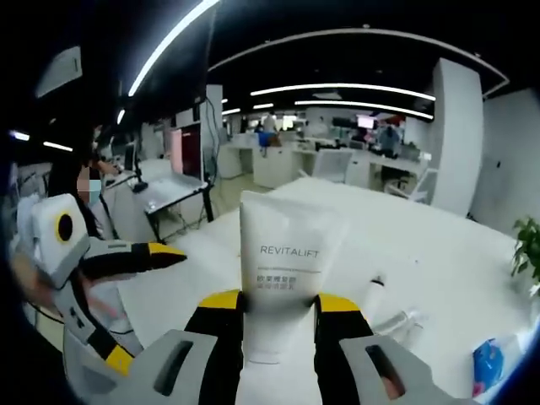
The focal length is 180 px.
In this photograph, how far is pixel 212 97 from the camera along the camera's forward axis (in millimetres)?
3899

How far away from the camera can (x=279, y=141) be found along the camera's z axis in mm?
2905

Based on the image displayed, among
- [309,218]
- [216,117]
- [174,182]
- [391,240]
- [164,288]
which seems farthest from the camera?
[216,117]

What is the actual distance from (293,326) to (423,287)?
0.44 meters

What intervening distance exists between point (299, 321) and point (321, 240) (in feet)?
0.21

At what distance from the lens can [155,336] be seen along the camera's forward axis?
0.23 meters

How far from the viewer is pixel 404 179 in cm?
286.5

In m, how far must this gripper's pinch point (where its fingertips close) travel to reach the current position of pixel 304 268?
0.04

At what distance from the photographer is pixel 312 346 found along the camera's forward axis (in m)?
0.25

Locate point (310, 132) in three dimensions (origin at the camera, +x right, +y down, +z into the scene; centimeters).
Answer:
(100.4, -260.3, 550.8)

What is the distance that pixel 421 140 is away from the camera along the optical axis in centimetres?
392.6

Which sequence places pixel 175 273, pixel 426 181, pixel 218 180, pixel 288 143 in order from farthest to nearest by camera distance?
pixel 218 180 → pixel 288 143 → pixel 426 181 → pixel 175 273

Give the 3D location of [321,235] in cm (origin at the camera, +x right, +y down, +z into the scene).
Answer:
(2.2, 1.4, 9.4)

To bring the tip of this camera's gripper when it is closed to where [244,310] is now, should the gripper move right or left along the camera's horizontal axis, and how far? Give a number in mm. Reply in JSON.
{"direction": "left", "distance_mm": 35}

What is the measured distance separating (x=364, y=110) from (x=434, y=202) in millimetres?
4129

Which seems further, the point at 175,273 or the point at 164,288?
the point at 175,273

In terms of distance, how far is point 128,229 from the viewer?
1.29m

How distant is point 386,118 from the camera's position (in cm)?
429.6

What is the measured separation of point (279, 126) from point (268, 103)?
101.5cm

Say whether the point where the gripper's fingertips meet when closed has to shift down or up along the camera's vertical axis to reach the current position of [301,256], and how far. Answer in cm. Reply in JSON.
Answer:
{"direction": "up", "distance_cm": 3.1}

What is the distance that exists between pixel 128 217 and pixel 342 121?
5.80 metres

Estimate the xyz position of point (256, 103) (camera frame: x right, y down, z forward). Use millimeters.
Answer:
(-802, -3596, 5157)

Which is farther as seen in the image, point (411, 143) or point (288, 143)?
point (411, 143)

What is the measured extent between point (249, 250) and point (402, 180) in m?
3.68

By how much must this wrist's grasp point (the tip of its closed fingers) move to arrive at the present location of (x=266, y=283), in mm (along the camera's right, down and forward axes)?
(-19, -15, -34)

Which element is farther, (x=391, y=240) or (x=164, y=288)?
(x=391, y=240)

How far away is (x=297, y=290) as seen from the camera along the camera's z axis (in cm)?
9.7
